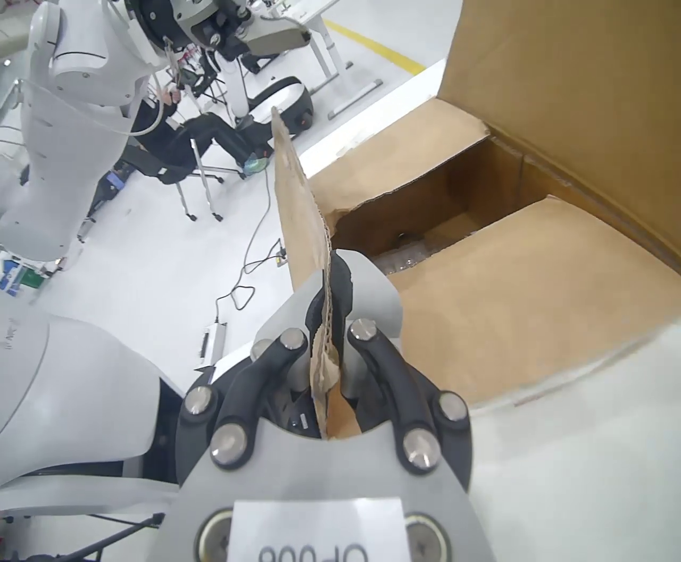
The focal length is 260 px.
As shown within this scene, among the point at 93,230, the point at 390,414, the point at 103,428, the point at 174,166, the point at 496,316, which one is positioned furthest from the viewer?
the point at 93,230

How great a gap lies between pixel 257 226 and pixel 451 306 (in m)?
1.736

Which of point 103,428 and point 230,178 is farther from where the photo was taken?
point 230,178

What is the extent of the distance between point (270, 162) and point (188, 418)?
2332 mm

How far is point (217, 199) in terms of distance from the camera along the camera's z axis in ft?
7.422

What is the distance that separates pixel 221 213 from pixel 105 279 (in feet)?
5.716

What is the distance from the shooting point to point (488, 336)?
0.533ft

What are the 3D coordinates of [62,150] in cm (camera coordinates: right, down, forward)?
(-31.8, -14.8, 28.6)

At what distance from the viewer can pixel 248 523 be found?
0.147ft

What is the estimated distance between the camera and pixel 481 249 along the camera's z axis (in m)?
0.194

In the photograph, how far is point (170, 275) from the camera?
2.029m

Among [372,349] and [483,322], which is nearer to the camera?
[372,349]

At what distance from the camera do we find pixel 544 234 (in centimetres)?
17.2

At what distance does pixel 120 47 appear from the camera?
218mm

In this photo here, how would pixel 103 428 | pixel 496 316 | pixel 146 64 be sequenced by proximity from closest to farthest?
pixel 496 316, pixel 146 64, pixel 103 428

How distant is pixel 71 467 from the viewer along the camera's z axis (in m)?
0.287

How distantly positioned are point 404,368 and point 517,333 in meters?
0.126

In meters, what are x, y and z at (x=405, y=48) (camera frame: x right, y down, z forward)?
(0.640, -1.833, 1.961)

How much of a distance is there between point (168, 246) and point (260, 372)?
2.641 meters

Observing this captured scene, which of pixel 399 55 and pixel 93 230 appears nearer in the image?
pixel 399 55

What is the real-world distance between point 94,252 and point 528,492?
4602mm

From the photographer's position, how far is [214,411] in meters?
0.067

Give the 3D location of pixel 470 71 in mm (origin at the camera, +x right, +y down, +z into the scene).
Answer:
(151, -213, 251)
